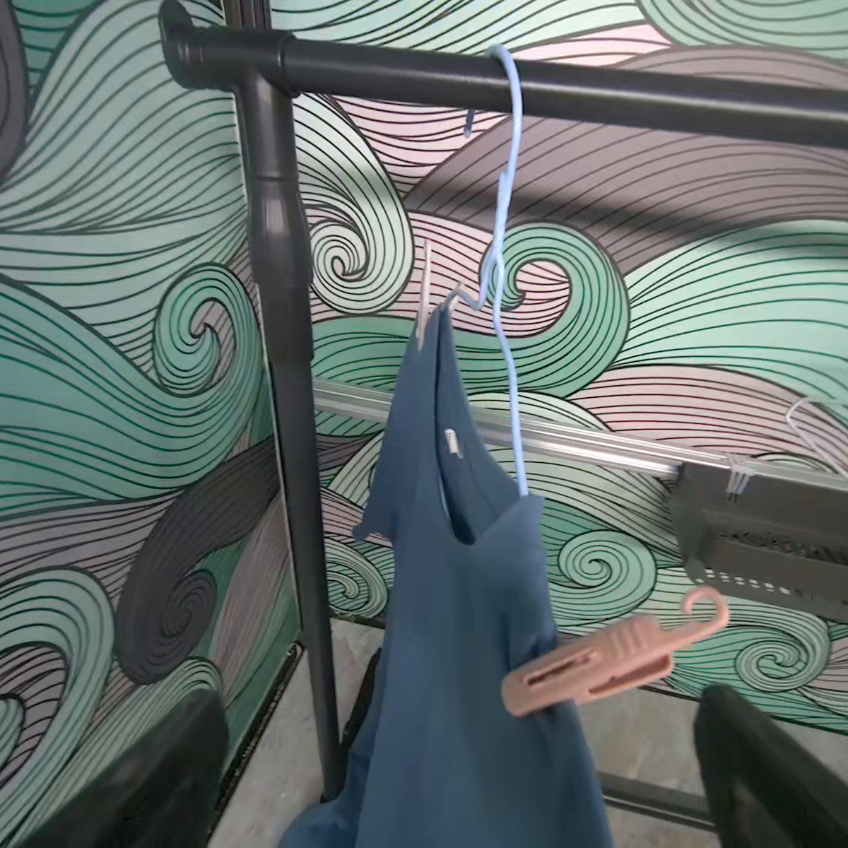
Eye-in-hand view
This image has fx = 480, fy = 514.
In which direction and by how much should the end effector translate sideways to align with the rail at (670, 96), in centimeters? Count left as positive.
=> -8.7
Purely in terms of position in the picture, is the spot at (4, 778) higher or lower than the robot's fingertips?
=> Lower
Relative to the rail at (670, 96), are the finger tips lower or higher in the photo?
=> Lower
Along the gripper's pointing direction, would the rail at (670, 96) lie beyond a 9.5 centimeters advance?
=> Yes
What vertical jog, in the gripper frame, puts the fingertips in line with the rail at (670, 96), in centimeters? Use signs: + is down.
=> -11.5
